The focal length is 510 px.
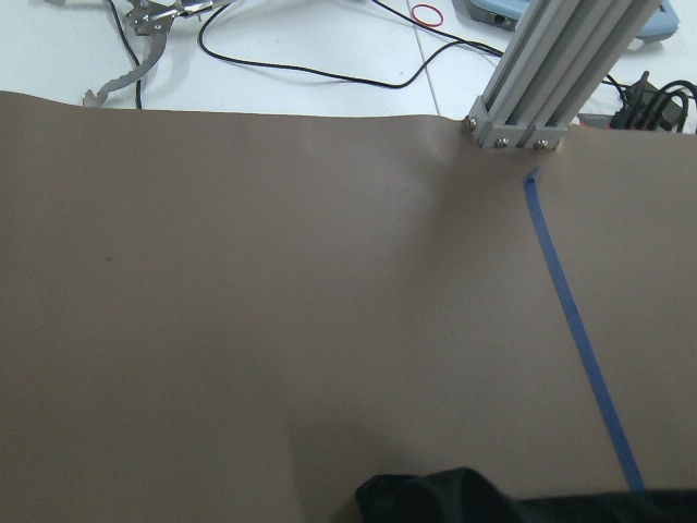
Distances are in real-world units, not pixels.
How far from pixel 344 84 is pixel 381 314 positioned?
33.6 centimetres

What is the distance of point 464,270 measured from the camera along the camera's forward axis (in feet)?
1.06

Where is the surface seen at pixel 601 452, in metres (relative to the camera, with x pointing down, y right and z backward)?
(0.105, 0.140, -0.281)

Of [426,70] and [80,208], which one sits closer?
[80,208]

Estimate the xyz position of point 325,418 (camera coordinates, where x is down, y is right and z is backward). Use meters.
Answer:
(0.080, -0.012, -0.263)

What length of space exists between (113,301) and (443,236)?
0.665 ft

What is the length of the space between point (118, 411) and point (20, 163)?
167mm

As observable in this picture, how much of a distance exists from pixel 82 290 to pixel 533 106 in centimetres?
30.3

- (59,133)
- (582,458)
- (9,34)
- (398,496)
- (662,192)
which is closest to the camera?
(398,496)

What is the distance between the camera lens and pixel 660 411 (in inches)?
11.81

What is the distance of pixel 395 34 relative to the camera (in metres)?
0.60

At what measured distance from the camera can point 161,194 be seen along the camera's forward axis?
12.31 inches

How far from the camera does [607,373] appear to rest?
30.6 centimetres

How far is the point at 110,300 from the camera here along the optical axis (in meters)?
0.27

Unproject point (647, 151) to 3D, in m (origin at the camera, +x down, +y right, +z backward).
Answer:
(-0.092, 0.244, -0.412)

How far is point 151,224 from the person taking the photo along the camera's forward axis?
0.30 m

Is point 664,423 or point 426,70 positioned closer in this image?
point 664,423

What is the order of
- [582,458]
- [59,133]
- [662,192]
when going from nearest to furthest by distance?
[582,458] → [59,133] → [662,192]

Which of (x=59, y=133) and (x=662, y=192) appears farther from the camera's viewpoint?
(x=662, y=192)

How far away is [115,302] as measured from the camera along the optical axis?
0.27 metres

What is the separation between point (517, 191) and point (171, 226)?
0.24 meters

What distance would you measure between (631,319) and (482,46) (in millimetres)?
420

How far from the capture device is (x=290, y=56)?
55.3 centimetres
